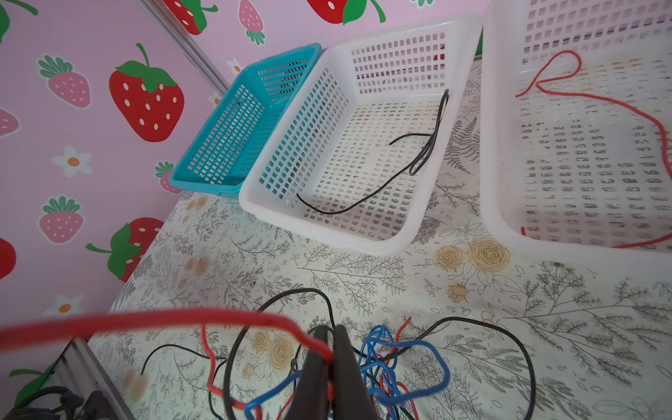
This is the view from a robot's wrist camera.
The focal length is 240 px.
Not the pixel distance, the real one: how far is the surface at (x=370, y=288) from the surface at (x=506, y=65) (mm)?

336

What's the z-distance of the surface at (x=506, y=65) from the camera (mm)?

322

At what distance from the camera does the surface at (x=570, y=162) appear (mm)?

279

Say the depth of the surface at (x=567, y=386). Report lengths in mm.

208

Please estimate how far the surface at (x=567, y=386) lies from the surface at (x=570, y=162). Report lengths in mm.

217

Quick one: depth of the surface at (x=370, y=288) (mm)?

315

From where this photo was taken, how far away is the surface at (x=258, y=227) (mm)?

464

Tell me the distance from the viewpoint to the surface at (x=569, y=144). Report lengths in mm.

288

